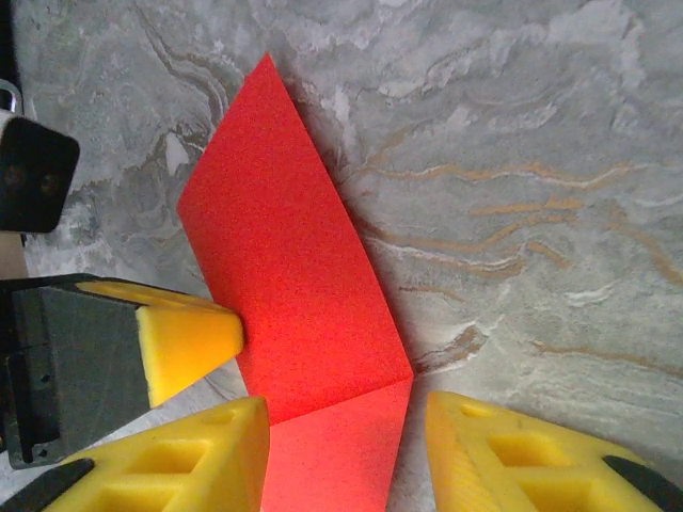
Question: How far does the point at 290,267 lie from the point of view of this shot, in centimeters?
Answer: 14.0 centimeters

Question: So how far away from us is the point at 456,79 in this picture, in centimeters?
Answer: 9.0 centimeters

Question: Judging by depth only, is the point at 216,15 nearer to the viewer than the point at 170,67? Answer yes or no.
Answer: yes

